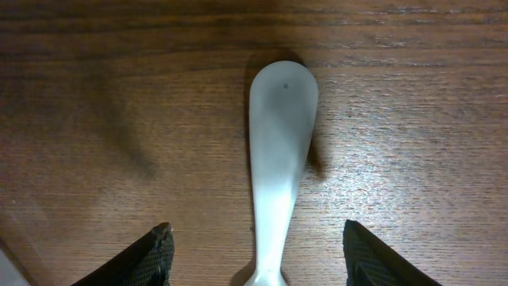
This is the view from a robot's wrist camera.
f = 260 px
Question: How far must you still advance to be level with the white spoon at <282, 106> (centimetres)? A rough figure will do. Say it as you would aloud.
Answer: one centimetre

Question: How much higher or lower than the tool line is the white spoon at <282, 106>, as seen by the wrist camera (centimetres)? A rough figure will do. Say it as you would aloud.
Answer: up by five centimetres

Question: left or right for the white spoon at <282, 106>
Answer: right

